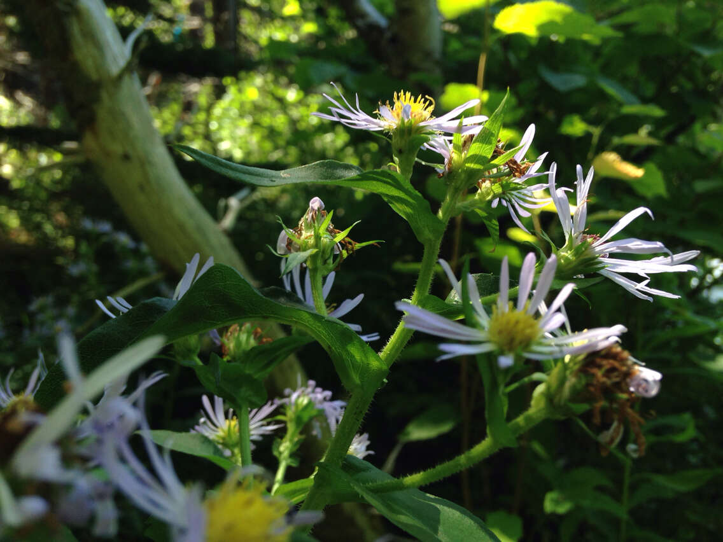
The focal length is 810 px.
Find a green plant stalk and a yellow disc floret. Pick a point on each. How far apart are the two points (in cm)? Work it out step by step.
Green plant stalk: pixel (465, 457), depth ≈ 11.6 cm
Yellow disc floret: pixel (410, 107), depth ≈ 14.5 cm
Gap across the image ≈ 5.6 cm
Depth gap = 14.5 - 11.6 = 2.9 cm
Straight-line distance = sqrt(gap across the image^2 + depth gap^2) = sqrt(5.6^2 + 2.9^2) = 6.3 cm
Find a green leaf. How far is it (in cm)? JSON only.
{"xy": [217, 313], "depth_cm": 11.9}
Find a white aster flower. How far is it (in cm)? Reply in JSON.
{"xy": [510, 322], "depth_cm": 11.2}
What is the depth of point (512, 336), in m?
0.112
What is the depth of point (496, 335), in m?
0.112
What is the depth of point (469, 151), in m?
0.133
